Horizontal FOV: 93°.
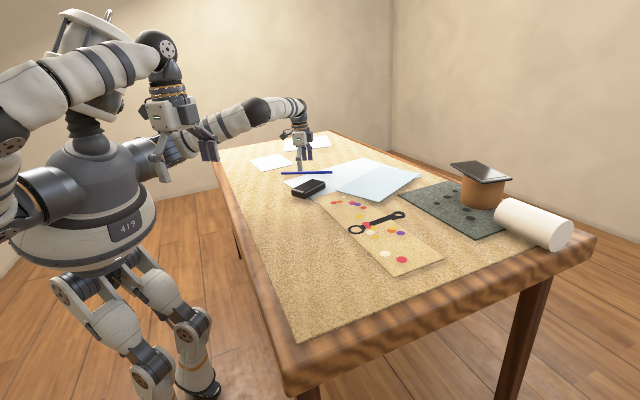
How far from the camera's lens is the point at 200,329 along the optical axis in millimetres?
1033

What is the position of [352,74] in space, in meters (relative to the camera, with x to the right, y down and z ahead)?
(0.370, -1.428, 3.456)

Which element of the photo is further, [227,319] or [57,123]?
[57,123]

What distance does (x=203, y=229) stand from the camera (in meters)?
2.50

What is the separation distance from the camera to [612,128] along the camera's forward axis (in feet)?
6.03

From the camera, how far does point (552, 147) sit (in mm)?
2179

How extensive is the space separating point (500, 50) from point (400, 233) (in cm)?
233.2

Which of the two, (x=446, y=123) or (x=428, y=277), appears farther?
(x=446, y=123)

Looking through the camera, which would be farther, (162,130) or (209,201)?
(209,201)

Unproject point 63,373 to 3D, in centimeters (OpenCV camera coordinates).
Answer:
(-116.4, 78.8, 137.9)

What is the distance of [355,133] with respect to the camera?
374.6 centimetres

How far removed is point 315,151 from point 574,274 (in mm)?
1569

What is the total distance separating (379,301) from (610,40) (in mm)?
2241

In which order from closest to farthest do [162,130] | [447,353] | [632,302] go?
[162,130] → [447,353] → [632,302]

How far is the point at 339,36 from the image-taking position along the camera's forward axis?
3.25 metres

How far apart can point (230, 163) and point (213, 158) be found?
0.86 meters

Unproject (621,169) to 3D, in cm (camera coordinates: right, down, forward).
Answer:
(183.2, -18.5, 184.5)

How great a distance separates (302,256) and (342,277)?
0.13 meters

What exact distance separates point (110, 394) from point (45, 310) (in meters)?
0.90

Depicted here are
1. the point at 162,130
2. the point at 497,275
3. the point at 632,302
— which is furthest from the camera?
the point at 632,302

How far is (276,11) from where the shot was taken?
2931 mm

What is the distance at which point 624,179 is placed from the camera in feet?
6.05

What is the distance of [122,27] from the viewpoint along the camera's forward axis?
253.5cm
